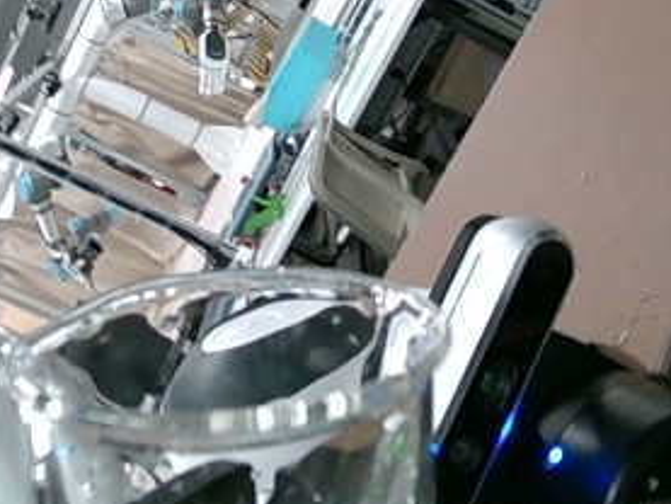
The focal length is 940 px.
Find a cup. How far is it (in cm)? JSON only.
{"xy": [228, 422], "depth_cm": 9.5}
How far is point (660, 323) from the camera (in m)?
0.736
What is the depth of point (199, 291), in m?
0.138
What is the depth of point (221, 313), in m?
0.137
